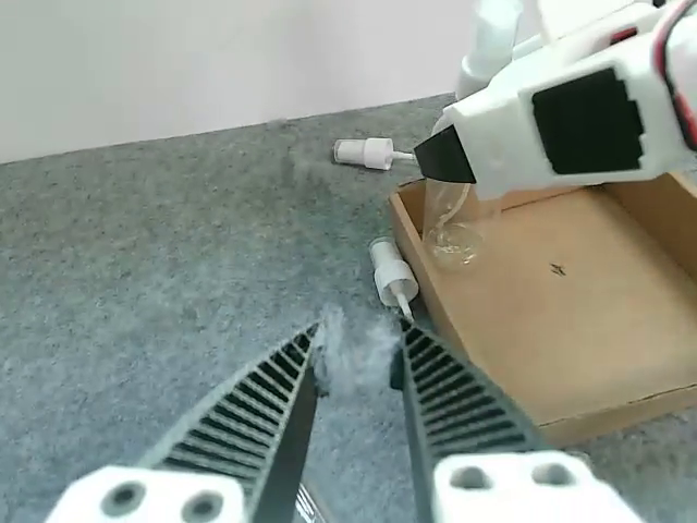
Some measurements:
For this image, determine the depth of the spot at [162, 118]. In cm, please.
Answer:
41.4
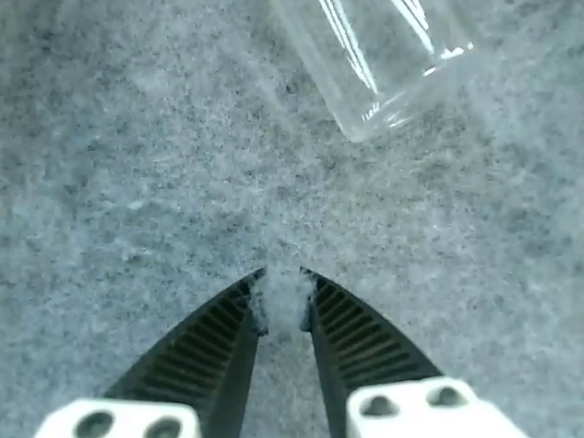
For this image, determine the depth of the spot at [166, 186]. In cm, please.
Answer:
14.4
